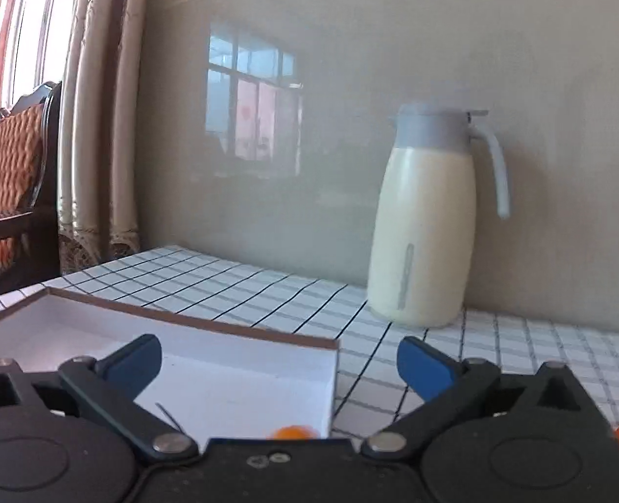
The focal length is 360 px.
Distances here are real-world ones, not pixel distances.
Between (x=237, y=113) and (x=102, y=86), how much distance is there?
1.021 feet

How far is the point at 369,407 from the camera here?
0.291 meters

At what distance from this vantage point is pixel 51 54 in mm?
1048

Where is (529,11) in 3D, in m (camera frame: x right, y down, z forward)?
(0.340, -0.357, 0.386)

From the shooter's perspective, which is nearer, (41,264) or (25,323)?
(25,323)

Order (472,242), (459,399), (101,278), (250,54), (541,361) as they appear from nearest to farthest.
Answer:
1. (459,399)
2. (541,361)
3. (472,242)
4. (101,278)
5. (250,54)

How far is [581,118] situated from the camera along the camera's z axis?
1.289ft

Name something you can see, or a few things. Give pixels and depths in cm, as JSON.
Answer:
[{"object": "tray", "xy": [192, 323], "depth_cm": 32.4}]

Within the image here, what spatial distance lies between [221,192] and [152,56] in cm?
38.0

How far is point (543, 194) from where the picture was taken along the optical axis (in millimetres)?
442

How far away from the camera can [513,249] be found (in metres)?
0.475

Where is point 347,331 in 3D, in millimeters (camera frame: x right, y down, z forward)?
(46, 95, 425)

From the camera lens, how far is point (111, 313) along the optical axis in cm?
33.2

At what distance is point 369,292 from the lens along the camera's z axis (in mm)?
487

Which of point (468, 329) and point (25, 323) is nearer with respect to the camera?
point (25, 323)

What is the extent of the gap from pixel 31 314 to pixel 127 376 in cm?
33.1

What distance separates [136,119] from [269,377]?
2.233ft

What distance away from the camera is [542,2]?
14.58 inches
